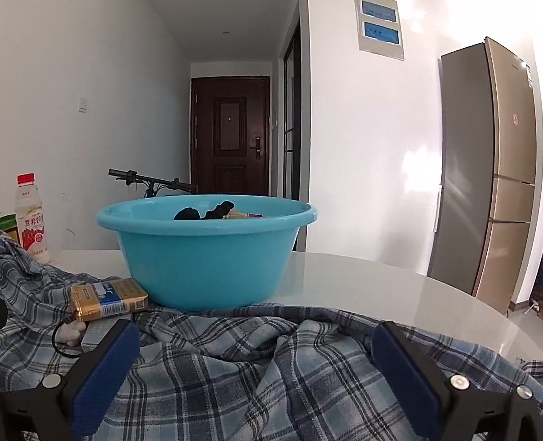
(1) At what distance from the camera does the red-capped drink bottle at pixel [32, 220] appear (inches)?
Solution: 15.5 inches
(2) What is the distance between the camera and the turquoise basin at pixel [205, 250] (inches)?
Solution: 10.4 inches
(3) Determine the distance from the gold-and-blue packet at pixel [107, 300] to point [402, 181]. [inches]
Solution: 68.8 inches
(4) Which of these is closer to the viewer: point [179, 52] or the gold-and-blue packet at pixel [107, 300]?
Solution: The gold-and-blue packet at pixel [107, 300]
(5) Could you estimate how far point [224, 376] is from the camera (inches)?
Solution: 7.8 inches
(6) Camera distance of point [118, 61] (inches)?
Solution: 57.4 inches
(7) Work out whether point [238, 161] or point [176, 71] is the more distant one.
Solution: Point [238, 161]
